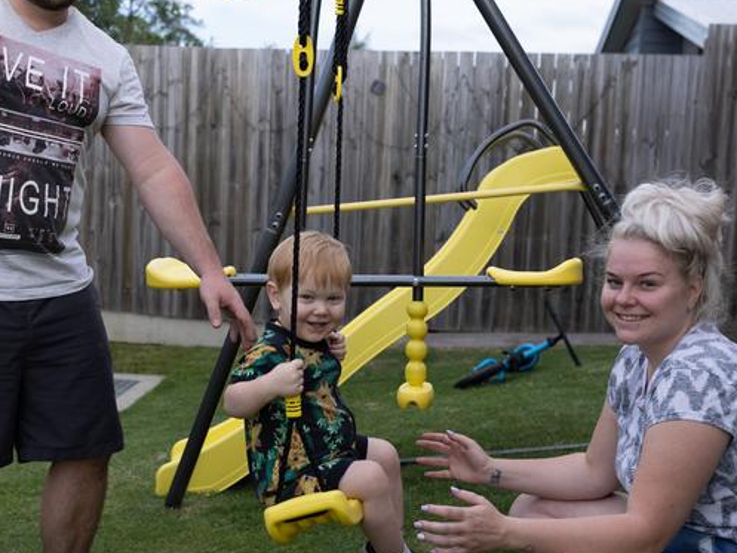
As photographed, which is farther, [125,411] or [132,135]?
[125,411]

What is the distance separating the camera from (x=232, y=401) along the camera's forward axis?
2047 mm

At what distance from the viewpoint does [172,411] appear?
4735 millimetres

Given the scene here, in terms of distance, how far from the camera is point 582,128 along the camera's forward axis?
20.0ft

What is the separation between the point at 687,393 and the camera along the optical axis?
1658 mm

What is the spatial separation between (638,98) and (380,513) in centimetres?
468

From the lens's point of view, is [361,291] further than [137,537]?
Yes

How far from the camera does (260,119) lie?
20.1ft

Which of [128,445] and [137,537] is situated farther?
[128,445]

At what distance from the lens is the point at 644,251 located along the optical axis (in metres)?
1.76

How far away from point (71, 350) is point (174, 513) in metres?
1.14

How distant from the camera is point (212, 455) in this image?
3246 mm

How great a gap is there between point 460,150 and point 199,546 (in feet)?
12.5

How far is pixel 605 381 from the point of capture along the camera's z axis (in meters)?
4.85

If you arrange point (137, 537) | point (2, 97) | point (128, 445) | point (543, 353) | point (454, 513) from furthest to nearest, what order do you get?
point (543, 353), point (128, 445), point (137, 537), point (2, 97), point (454, 513)

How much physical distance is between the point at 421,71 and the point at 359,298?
325cm

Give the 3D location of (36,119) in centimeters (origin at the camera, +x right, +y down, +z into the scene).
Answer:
(-72, -34, 202)

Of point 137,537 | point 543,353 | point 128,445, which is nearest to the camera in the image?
point 137,537

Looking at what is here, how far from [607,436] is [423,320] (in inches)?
29.6

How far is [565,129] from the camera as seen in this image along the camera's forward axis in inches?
118

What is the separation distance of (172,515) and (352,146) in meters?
3.48

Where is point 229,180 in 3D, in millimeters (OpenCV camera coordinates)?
(-929, -642, 6193)

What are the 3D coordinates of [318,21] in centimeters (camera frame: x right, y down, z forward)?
(-15, -77, 279)
